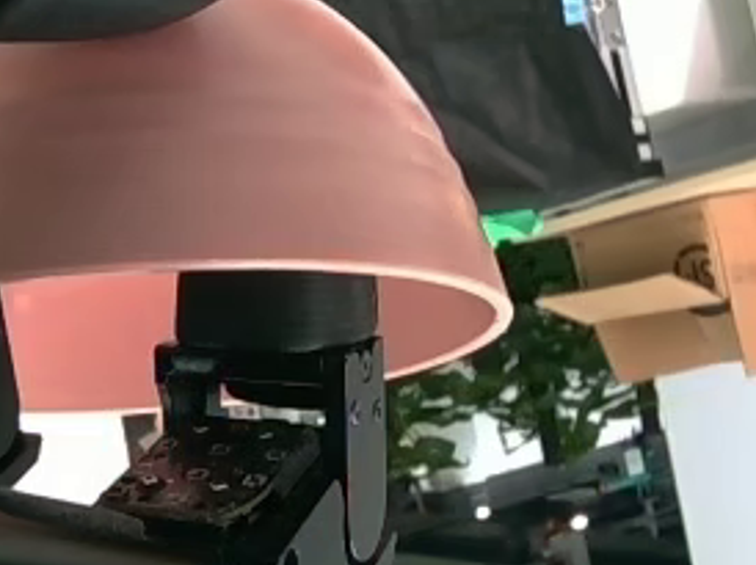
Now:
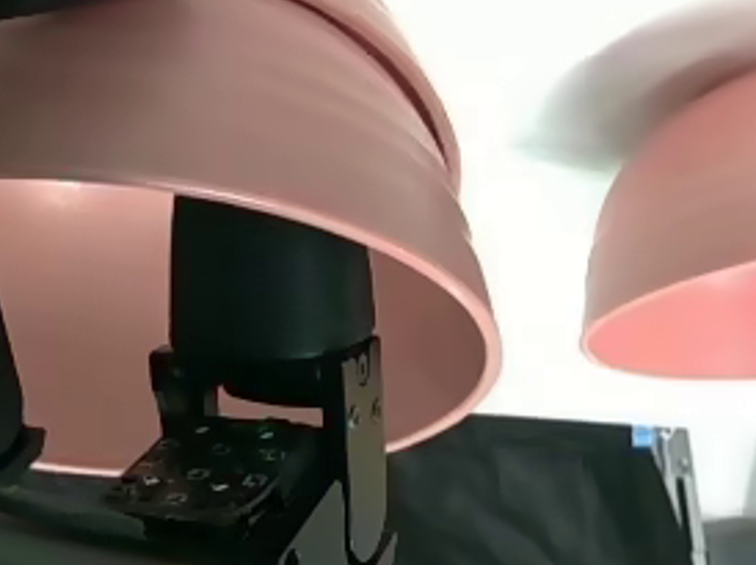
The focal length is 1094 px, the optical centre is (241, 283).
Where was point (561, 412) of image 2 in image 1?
out of view
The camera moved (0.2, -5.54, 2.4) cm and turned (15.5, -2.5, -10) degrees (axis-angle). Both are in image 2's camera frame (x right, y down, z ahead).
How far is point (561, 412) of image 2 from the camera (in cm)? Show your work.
In image 1: out of view, so can't triangulate
Estimated depth: about 60.5 cm
